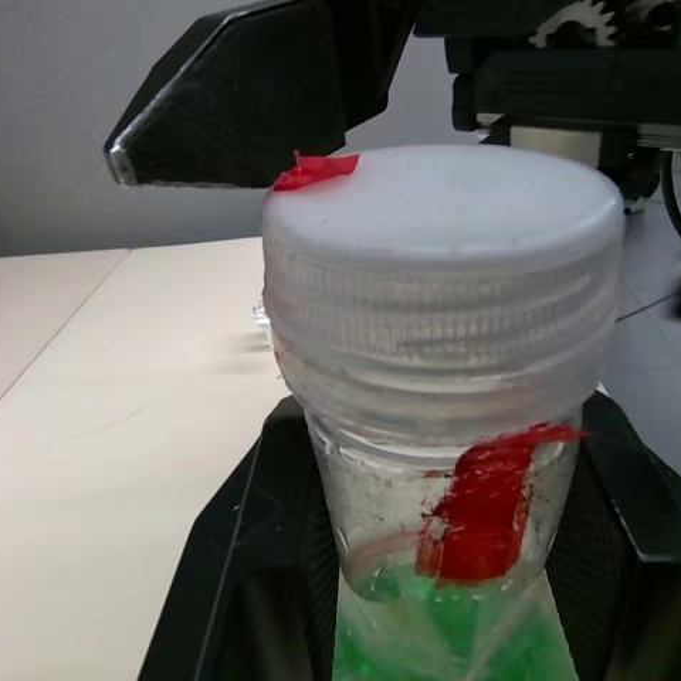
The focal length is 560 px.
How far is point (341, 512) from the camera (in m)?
0.07
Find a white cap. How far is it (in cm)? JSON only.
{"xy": [406, 336], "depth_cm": 5.2}
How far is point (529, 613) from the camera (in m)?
0.07
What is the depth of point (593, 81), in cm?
9.0
